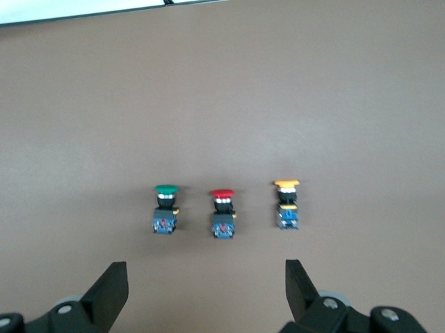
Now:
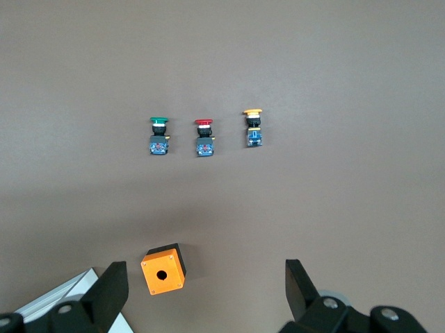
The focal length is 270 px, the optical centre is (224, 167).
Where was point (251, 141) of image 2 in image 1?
[284, 223]
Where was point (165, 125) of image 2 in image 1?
[173, 197]
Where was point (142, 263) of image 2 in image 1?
out of view
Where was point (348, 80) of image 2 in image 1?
[411, 144]
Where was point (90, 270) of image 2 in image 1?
out of view
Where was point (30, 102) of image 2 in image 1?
[14, 160]
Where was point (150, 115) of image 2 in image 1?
[156, 182]
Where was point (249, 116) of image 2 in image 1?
[281, 189]
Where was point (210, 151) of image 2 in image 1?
[229, 232]
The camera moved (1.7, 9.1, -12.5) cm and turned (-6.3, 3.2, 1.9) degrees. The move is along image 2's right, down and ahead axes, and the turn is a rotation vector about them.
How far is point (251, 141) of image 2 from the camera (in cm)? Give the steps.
Match in image 1: (284, 223)
Lens distortion: small
Without the rotation = (284, 223) rotated by (6.3, -3.2, -1.9) degrees = (269, 190)
Parallax in y = 190 − 141 = 49 px
Pixels from centre = 190 − 167 = 23 px
Depth = (focal length × move down − pixels from centre × move ahead) ÷ parallax = (270 × 9.1 − 23 × (-12.5)) ÷ 49 = (2457 − (-287.5)) ÷ 49 = 2744.5 ÷ 49 = 56.0 cm
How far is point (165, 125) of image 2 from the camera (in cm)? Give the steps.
Match in image 1: (173, 197)
Lens distortion: small
Without the rotation = (173, 197) rotated by (6.3, -3.2, -1.9) degrees = (158, 169)
Parallax in y = 169 − 125 = 44 px
Pixels from centre = 169 − 167 = 2 px
Depth = (focal length × move down − pixels from centre × move ahead) ÷ parallax = (270 × 9.1 − 2 × (-12.5)) ÷ 44 = (2457 − (-25)) ÷ 44 = 2482 ÷ 44 = 56.4 cm
